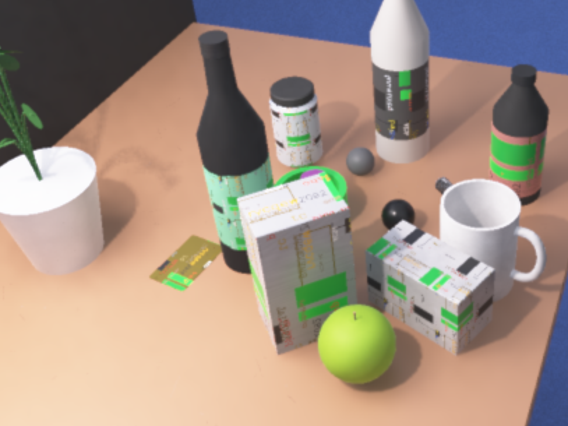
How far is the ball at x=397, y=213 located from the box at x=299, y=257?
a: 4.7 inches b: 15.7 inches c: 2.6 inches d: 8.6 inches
d
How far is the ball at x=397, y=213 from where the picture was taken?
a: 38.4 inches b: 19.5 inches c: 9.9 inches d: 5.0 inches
a
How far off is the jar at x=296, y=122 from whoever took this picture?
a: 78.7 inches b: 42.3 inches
b
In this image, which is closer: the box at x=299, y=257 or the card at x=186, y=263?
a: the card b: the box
b
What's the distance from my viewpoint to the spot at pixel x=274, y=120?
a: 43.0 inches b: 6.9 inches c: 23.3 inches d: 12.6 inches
a
